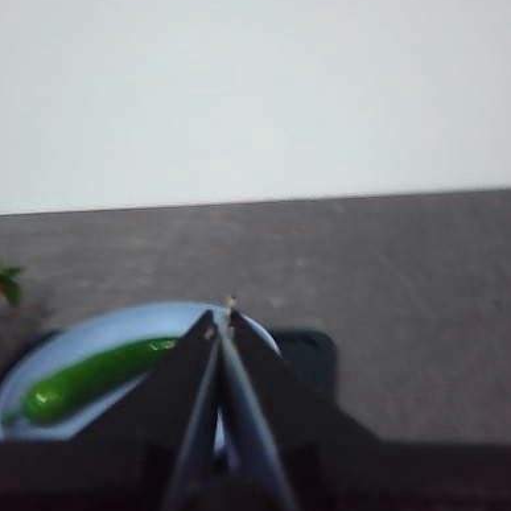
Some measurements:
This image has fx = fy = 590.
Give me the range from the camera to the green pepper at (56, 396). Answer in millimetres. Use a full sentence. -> The z-distance from the camera to the green pepper at (56, 396) is 410 millimetres.
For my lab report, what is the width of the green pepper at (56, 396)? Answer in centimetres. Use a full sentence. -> From the image, the width of the green pepper at (56, 396) is estimated at 2.8 centimetres.
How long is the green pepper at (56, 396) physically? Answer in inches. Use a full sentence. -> The overall length of the green pepper at (56, 396) works out to 5.3 inches.
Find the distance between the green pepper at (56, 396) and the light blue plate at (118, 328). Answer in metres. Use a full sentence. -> The direct distance between the green pepper at (56, 396) and the light blue plate at (118, 328) works out to 0.097 metres.
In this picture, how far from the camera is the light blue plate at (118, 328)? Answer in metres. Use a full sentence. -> Seen from the camera, the light blue plate at (118, 328) lies at a depth of 0.499 metres.
